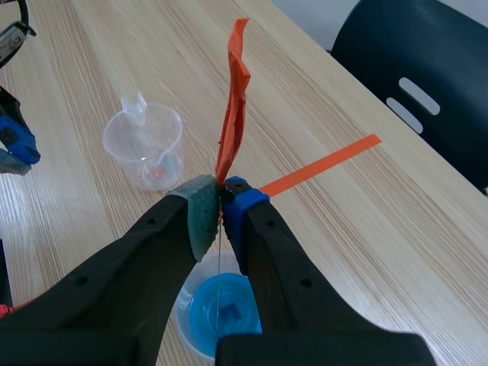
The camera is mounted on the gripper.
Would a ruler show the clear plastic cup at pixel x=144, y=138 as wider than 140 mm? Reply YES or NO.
NO
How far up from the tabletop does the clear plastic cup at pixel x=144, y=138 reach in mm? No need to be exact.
It's 86 mm tall.
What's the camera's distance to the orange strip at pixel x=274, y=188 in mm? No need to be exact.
It's about 420 mm away.
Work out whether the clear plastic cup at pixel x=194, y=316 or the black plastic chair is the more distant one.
The black plastic chair.
